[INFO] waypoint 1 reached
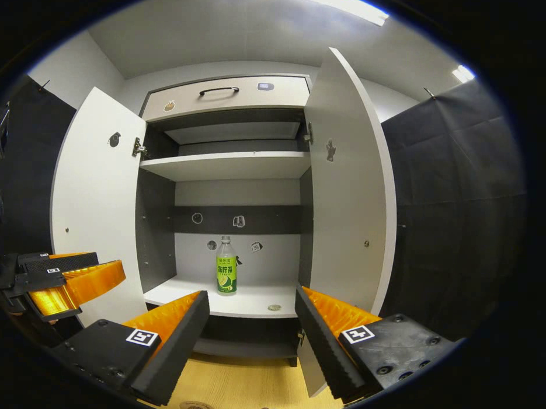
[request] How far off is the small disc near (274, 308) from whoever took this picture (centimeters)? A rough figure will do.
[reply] 43cm
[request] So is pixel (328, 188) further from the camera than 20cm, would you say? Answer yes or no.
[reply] yes
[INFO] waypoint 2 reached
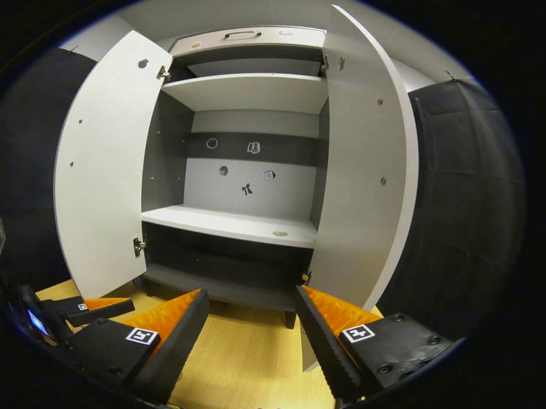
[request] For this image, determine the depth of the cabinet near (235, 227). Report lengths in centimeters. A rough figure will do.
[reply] 45cm
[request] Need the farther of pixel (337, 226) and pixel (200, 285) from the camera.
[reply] pixel (200, 285)
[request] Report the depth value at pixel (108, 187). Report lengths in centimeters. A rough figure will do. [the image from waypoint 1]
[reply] 31cm
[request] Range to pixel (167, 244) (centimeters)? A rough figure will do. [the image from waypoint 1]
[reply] 60cm
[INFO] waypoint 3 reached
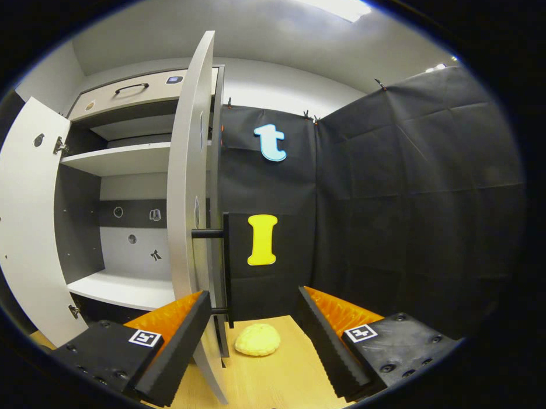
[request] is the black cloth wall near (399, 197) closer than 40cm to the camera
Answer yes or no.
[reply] no
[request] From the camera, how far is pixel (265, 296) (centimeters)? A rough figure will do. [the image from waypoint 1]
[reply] 51cm
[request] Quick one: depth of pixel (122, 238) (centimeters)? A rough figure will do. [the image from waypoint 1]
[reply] 35cm
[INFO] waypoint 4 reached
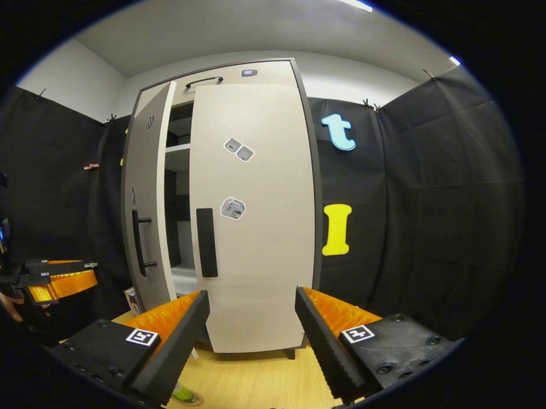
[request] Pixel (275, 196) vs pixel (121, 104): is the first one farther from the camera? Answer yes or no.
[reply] no
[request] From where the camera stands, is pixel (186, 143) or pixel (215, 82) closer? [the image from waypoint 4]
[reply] pixel (215, 82)
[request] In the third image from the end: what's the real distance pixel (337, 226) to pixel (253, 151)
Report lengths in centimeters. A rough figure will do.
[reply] 46cm
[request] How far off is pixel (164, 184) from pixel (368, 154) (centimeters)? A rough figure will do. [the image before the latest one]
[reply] 93cm
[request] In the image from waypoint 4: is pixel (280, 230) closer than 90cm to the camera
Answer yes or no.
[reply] yes
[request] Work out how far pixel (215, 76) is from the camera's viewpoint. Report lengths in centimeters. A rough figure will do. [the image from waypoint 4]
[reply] 43cm
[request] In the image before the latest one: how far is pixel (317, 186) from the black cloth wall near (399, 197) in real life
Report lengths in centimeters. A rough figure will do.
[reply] 54cm
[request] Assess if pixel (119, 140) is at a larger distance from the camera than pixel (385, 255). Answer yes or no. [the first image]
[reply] yes
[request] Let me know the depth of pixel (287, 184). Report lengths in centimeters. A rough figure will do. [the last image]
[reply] 40cm
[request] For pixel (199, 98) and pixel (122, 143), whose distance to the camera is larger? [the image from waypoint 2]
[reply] pixel (199, 98)
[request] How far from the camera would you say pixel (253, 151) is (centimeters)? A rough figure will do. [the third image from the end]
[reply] 64cm
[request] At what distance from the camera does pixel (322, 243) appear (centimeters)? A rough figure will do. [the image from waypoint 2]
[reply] 35cm
